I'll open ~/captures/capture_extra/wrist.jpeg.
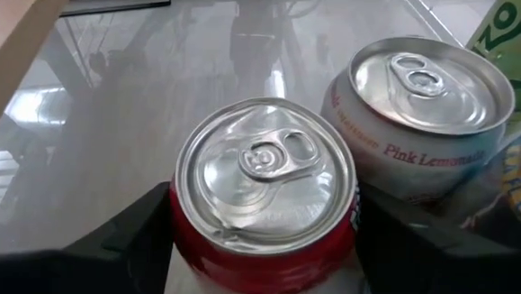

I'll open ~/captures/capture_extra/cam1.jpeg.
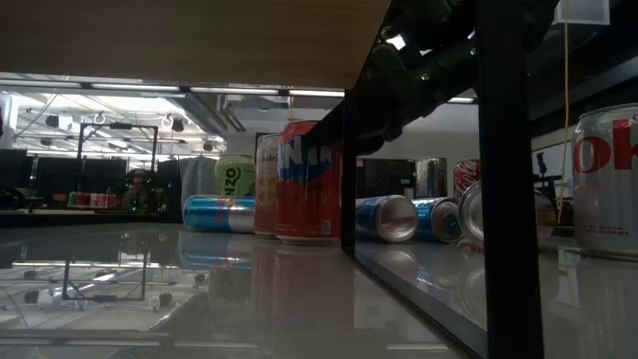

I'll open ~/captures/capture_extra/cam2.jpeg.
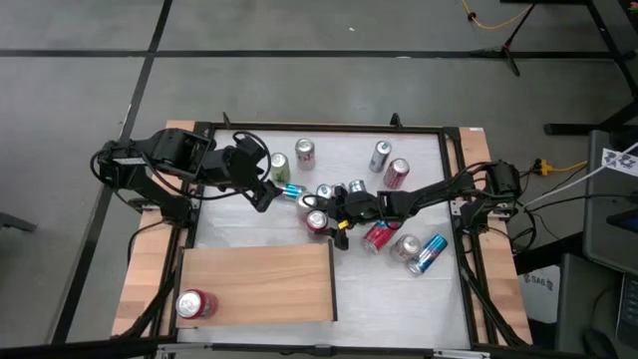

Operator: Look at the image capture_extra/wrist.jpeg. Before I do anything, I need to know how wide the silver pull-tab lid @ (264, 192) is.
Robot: 5.4 centimetres
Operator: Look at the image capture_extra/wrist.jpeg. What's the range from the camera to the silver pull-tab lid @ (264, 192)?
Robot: 8.3 centimetres
